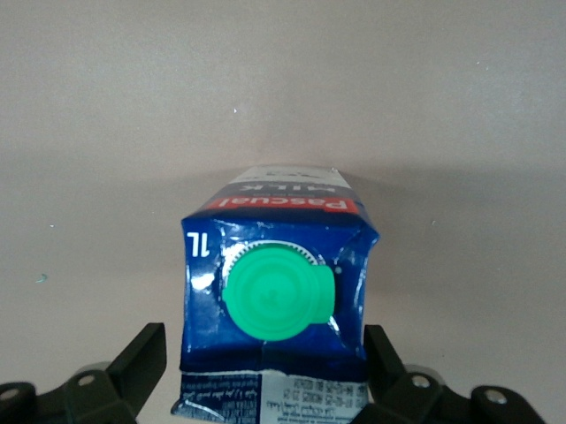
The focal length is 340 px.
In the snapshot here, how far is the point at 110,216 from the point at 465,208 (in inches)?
12.67

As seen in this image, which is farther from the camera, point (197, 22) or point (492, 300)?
point (492, 300)

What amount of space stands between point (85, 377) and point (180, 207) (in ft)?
0.70

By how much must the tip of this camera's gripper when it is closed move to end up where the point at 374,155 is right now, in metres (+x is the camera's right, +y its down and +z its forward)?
(0.086, -0.114, 0.129)

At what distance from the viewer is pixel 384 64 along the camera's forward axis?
27.6 cm

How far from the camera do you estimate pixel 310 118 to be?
0.29m

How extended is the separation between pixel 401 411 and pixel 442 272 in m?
0.25

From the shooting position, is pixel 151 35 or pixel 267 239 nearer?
pixel 267 239

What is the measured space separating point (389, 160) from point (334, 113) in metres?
0.06

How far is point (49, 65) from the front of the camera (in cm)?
28.6

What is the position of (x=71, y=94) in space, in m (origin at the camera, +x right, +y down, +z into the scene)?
(-0.184, -0.104, 0.291)

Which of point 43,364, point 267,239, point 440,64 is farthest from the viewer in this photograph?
point 43,364

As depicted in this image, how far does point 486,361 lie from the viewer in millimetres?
337

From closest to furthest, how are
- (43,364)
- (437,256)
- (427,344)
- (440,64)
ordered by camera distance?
(440,64)
(437,256)
(427,344)
(43,364)

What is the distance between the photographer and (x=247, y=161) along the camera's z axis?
0.979 ft

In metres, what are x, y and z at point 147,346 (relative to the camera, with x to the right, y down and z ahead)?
(-0.054, 0.051, 0.132)

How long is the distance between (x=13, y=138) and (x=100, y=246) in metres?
0.12

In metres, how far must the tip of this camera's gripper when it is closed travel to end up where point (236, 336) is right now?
0.05

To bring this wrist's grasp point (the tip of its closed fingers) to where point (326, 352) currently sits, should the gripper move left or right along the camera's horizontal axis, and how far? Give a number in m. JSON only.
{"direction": "right", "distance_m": 0.024}

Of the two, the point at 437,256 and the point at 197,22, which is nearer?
the point at 197,22

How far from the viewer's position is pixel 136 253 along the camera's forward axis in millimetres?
324

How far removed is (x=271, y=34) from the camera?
0.27 m

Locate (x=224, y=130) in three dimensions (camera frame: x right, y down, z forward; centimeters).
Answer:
(-5.3, -7.3, 29.3)

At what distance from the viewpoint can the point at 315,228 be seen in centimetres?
11.2

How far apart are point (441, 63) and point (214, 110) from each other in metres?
0.19

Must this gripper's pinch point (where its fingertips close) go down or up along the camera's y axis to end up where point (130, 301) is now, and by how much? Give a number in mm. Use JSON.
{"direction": "down", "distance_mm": 23}

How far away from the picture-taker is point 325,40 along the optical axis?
27.3 centimetres
